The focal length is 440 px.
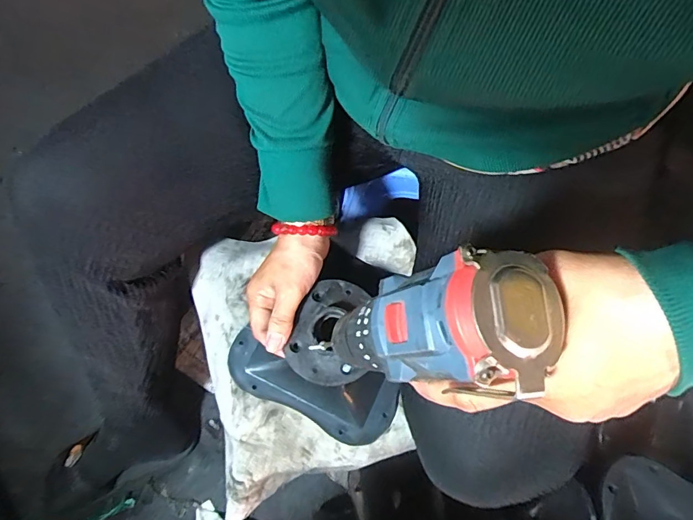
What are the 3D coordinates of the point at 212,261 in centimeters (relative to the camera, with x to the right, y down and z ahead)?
(-15.5, 0.2, 50.7)

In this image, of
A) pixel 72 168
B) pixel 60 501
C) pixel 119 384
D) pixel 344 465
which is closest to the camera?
pixel 72 168

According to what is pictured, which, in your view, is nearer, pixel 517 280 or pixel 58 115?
pixel 517 280

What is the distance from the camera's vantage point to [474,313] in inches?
6.86

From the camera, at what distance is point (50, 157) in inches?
14.08

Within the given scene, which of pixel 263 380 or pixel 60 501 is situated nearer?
pixel 263 380

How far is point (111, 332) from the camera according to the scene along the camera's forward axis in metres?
0.458

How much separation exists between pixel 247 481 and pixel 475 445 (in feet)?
0.782

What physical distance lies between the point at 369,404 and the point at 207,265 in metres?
0.238

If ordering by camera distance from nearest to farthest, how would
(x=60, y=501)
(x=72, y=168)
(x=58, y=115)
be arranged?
1. (x=72, y=168)
2. (x=60, y=501)
3. (x=58, y=115)

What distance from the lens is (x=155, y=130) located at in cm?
38.6

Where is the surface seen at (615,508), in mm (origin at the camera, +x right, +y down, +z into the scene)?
(278, 258, 454)

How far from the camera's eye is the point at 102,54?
3.412 ft

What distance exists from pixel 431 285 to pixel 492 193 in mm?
242

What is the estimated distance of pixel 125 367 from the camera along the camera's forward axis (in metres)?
0.500

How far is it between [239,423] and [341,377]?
0.137 meters

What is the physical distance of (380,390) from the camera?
0.467 meters

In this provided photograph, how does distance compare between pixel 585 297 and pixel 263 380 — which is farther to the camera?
pixel 263 380

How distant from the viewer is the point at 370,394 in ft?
1.527

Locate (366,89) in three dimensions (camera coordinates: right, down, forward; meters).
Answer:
(0.016, -0.138, 0.355)

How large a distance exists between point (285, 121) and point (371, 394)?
0.287 m

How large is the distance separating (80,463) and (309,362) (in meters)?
0.468

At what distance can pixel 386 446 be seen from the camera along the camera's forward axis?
1.519 ft
